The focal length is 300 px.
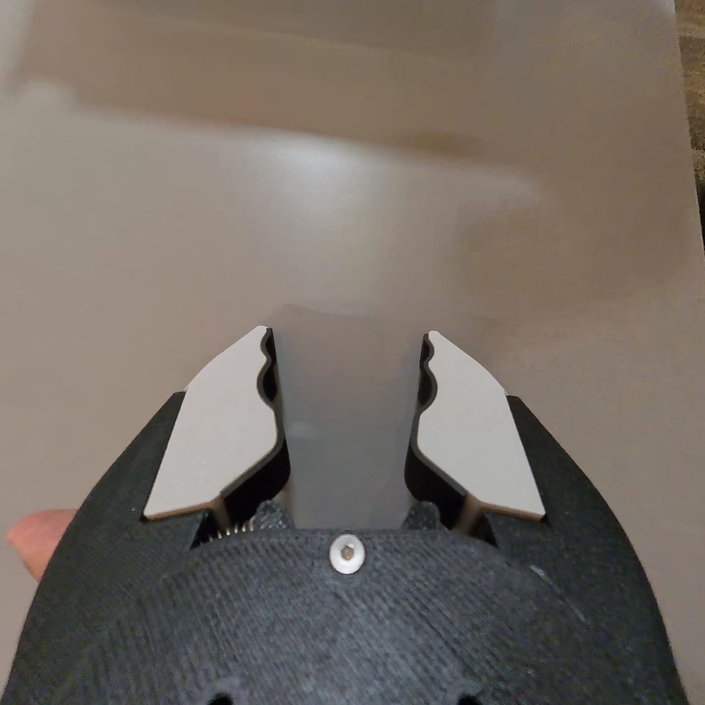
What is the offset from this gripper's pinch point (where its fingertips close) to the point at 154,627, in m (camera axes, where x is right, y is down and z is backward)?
(-0.027, 0.049, 0.102)

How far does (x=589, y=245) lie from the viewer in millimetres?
162

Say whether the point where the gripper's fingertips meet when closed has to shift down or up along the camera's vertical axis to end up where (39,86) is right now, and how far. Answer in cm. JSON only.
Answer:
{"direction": "up", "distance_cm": 13.3}

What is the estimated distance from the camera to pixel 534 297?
0.510 ft

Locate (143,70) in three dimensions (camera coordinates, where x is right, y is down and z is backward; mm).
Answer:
(-116, -156, -164)

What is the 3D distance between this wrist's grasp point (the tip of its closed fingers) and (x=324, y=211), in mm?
68

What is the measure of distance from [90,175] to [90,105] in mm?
42

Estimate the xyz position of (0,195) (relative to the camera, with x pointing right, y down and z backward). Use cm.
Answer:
(-17.5, -7.8, -14.7)

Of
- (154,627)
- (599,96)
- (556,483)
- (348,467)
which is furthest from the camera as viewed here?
(599,96)

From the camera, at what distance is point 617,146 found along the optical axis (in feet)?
0.57

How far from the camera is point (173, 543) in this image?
5.5cm

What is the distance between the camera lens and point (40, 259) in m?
0.14

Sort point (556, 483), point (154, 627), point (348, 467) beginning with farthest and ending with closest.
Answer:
point (348, 467)
point (556, 483)
point (154, 627)

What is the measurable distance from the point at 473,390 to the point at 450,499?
3.6 cm

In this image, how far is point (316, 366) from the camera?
143 mm

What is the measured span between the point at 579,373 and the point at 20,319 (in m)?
0.27

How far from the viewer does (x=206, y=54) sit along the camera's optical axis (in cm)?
16.8

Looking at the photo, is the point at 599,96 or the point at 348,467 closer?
the point at 348,467

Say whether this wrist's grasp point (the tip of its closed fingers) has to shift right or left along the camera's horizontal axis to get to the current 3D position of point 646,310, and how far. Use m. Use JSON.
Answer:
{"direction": "right", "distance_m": 0.158}

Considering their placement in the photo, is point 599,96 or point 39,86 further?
point 599,96

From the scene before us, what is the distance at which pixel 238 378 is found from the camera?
95 mm

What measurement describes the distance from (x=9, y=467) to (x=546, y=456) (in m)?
0.20

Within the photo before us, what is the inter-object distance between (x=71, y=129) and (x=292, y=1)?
0.485 ft

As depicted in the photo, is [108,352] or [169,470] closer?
[169,470]

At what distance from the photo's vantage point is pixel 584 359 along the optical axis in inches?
5.96

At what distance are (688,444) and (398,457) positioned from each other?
0.476ft

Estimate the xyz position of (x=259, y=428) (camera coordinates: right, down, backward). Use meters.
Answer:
(-0.025, 0.020, -0.078)
